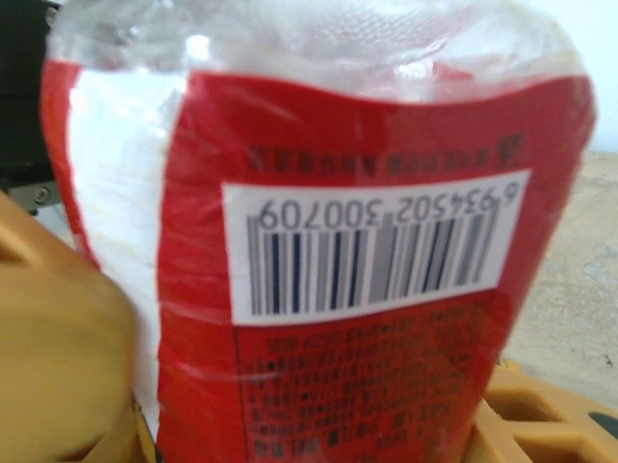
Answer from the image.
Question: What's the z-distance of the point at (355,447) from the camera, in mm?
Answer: about 56 millimeters

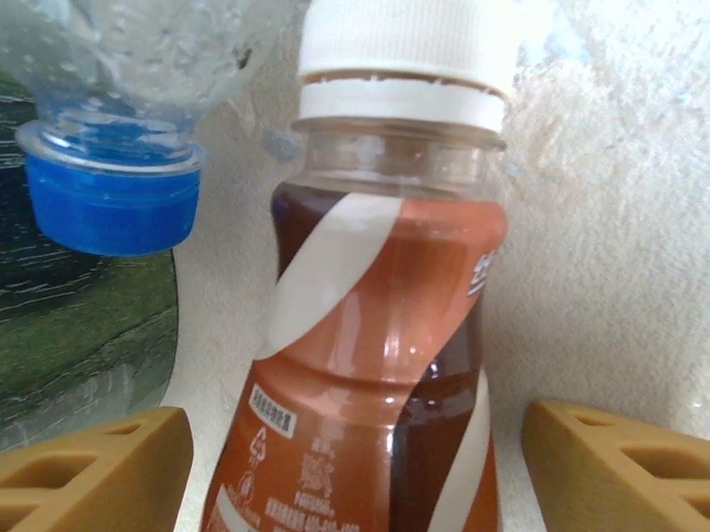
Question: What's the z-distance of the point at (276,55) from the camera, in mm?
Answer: about 94 millimeters

